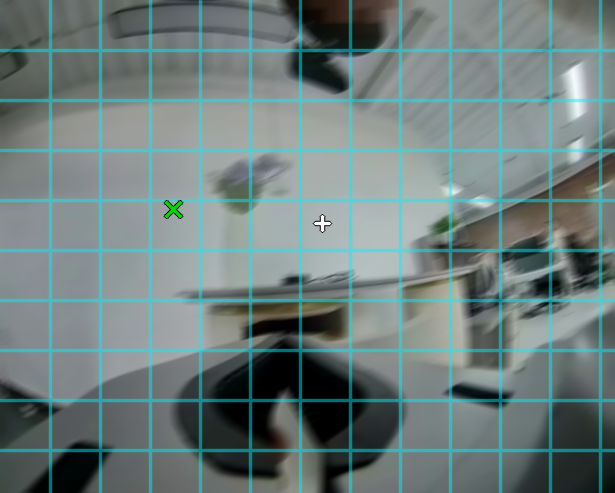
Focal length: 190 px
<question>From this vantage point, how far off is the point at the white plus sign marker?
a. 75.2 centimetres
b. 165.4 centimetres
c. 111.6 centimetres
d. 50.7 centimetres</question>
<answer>c. 111.6 centimetres</answer>
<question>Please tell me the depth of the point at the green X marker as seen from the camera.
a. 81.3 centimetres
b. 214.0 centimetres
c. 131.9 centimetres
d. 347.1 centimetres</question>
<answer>a. 81.3 centimetres</answer>
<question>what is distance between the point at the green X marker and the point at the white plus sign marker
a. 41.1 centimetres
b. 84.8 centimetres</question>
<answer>b. 84.8 centimetres</answer>
